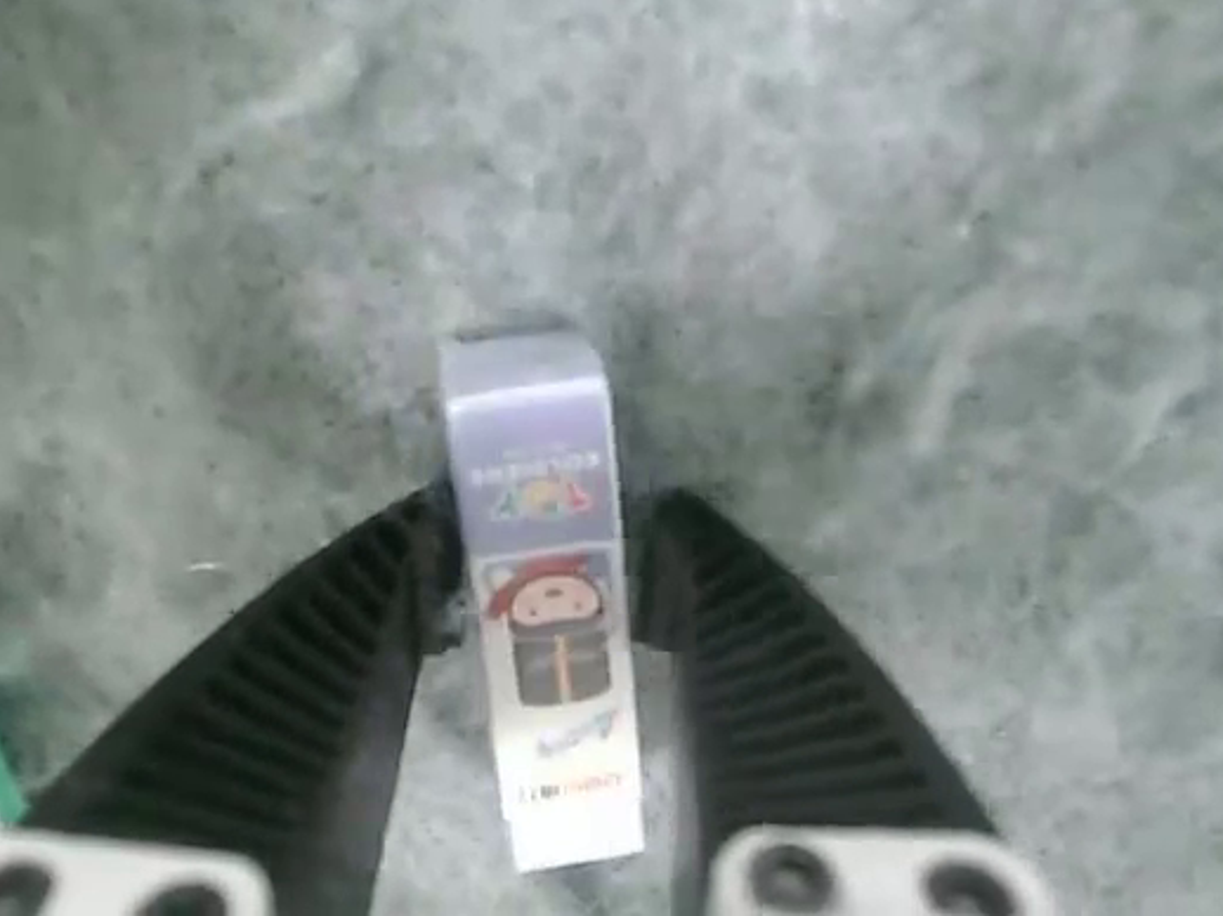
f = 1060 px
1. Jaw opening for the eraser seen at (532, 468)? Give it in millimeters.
17
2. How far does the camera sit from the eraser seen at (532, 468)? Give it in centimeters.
11.2
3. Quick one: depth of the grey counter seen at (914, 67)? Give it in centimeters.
10.7
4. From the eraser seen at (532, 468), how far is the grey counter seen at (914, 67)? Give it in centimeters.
5.6
